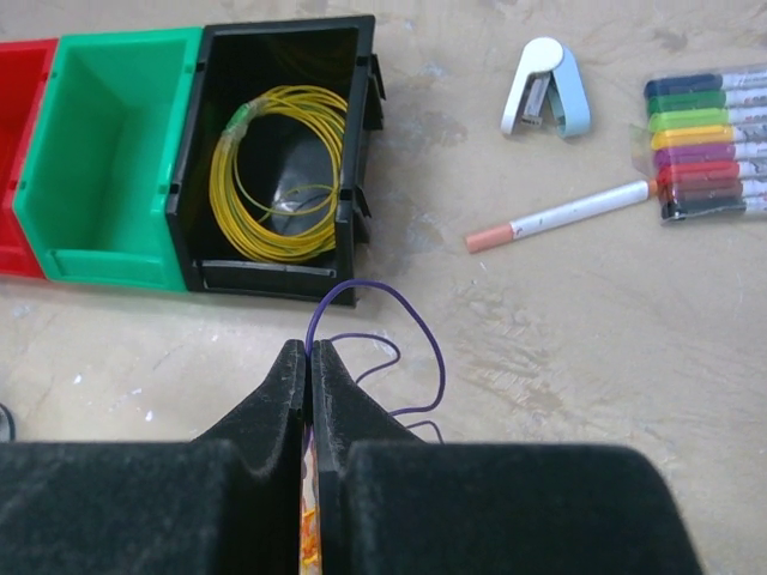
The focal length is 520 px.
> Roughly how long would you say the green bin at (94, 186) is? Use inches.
Around 7.2 in, longest side.
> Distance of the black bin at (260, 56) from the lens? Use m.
Estimated at 0.367 m.
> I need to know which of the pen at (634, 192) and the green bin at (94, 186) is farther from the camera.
The farther one is the green bin.
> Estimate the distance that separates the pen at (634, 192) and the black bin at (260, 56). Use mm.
approx 266 mm
